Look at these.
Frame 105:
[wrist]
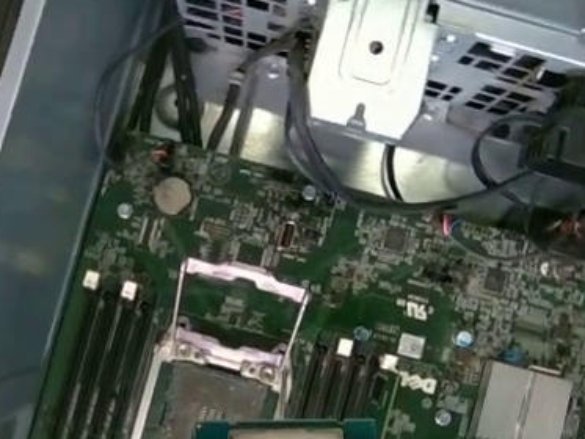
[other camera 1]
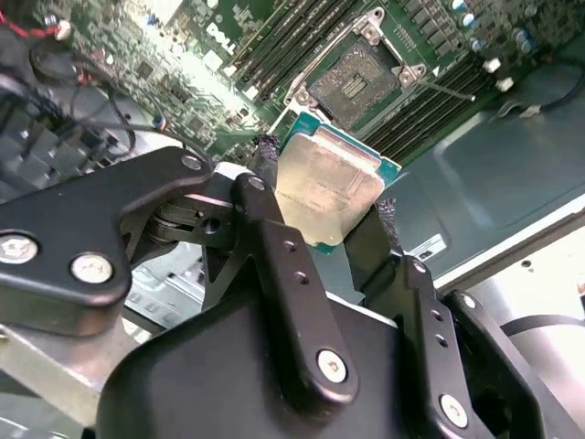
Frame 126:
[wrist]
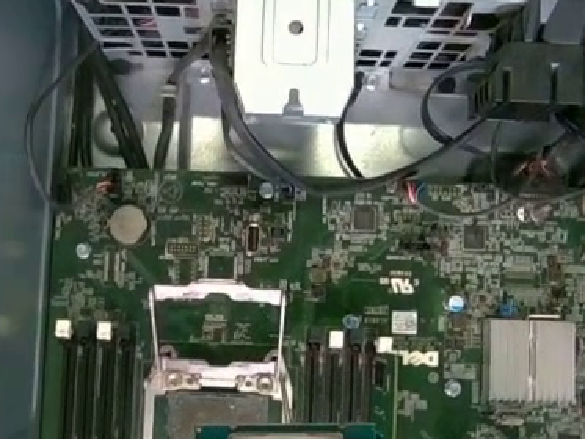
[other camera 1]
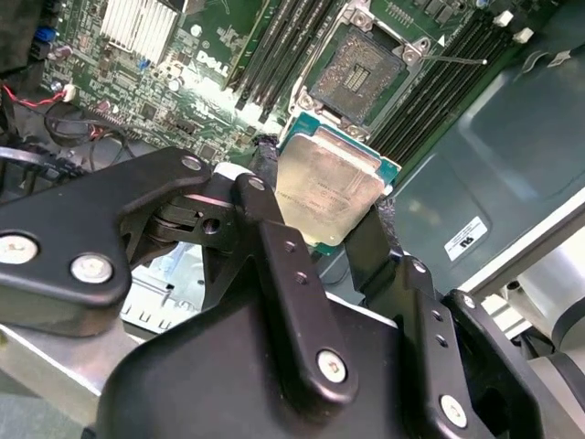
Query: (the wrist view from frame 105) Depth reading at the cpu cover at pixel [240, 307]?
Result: The depth is 33.3 cm.
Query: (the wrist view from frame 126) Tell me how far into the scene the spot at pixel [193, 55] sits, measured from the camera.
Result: I'd say 32.5 cm.
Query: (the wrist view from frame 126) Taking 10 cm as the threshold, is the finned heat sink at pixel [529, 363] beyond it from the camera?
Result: yes
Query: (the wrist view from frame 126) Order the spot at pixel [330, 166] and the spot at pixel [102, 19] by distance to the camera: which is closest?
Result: That would be the spot at pixel [102, 19].
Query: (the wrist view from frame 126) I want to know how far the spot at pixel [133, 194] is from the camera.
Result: Around 32.4 cm.
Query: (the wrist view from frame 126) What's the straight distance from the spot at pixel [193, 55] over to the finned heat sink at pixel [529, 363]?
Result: 23.3 cm
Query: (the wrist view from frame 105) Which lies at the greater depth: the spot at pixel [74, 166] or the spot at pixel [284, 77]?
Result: I'd go with the spot at pixel [284, 77].
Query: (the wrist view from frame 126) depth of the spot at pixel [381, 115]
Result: Roughly 35.2 cm.
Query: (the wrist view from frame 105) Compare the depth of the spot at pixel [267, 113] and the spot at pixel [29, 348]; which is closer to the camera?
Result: The closer one is the spot at pixel [29, 348].
